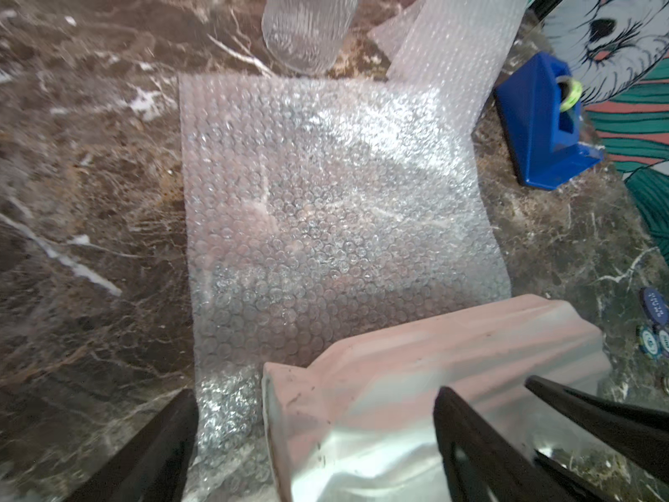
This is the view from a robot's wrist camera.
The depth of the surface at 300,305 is twenty-two centimetres.
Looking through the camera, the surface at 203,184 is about twenty-one centimetres away.
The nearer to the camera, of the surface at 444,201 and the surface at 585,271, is the surface at 444,201.
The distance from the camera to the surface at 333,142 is twenty-eight centimetres.
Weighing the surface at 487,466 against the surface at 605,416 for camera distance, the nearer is the surface at 487,466.
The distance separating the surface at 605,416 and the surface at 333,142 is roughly twenty-five centimetres.
